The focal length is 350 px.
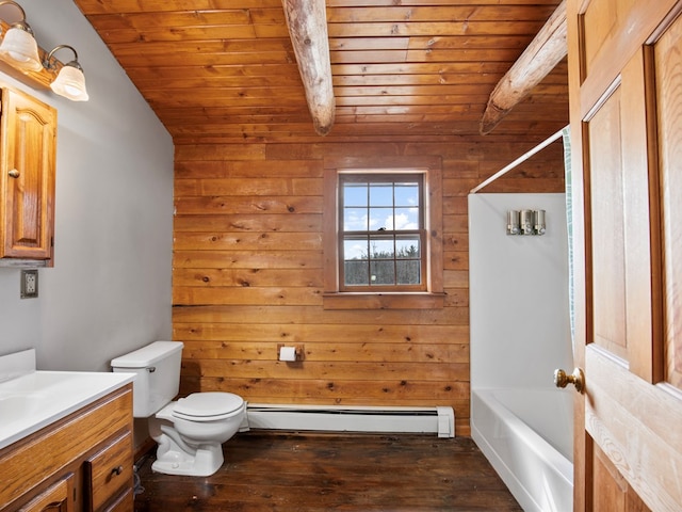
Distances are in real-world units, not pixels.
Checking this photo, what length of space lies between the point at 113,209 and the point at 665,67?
240cm

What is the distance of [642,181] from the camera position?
0.62 m

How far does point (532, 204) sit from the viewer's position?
8.32 ft

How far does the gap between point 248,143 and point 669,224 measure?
259 centimetres

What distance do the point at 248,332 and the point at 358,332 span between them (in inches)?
32.8

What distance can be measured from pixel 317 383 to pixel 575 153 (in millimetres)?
2253

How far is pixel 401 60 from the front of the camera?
2.10 meters

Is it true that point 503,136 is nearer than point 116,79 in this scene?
No

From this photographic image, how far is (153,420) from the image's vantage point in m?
2.16

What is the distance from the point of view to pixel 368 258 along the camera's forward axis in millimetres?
2768

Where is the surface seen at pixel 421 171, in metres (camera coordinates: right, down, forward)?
(0.61, -0.64, 2.67)

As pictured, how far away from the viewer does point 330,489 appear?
77.0 inches

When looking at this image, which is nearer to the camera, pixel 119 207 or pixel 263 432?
pixel 119 207

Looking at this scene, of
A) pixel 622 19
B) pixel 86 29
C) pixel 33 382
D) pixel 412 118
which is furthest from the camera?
pixel 412 118

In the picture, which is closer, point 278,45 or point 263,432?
point 278,45

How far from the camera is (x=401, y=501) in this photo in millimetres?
1851

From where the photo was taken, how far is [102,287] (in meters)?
1.98

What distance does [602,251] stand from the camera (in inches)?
31.2

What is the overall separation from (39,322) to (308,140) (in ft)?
6.38

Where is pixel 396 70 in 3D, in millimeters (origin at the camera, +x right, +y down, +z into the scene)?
(346, -1142, 2168)

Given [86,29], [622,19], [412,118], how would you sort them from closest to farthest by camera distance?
[622,19]
[86,29]
[412,118]

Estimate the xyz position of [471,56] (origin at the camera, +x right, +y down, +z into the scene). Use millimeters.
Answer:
(766, -1173, 2061)

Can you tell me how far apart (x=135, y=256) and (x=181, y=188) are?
0.69m
